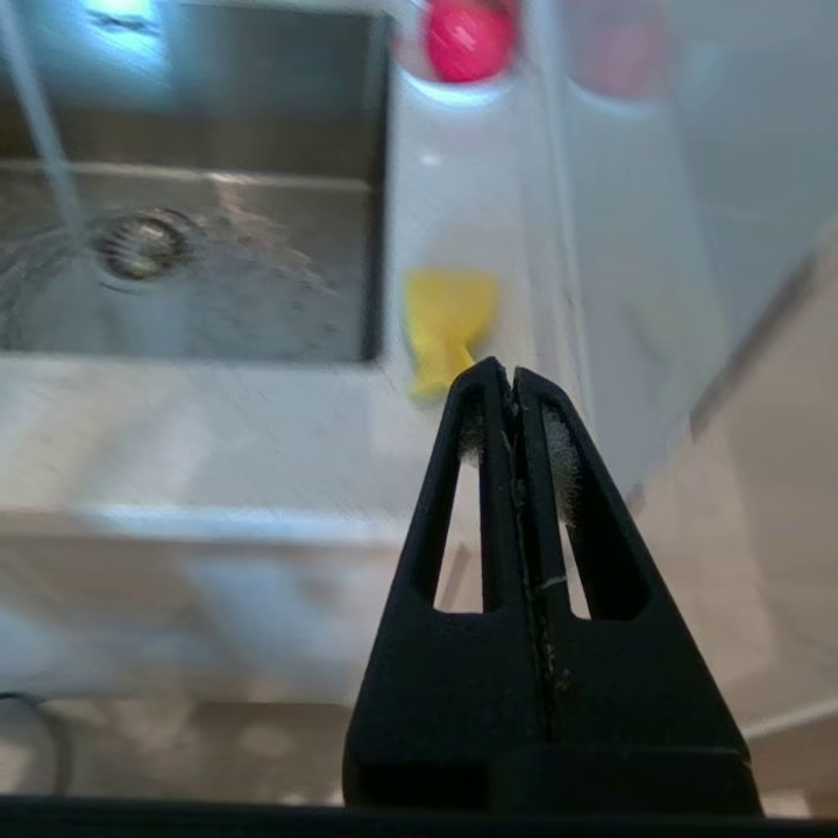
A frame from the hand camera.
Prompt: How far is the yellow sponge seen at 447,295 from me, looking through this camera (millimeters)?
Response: 506 mm

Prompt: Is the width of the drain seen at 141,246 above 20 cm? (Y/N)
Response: N

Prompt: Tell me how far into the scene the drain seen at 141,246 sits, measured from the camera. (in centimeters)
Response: 79.4 cm

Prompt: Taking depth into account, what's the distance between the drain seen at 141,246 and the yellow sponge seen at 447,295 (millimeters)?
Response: 445 mm

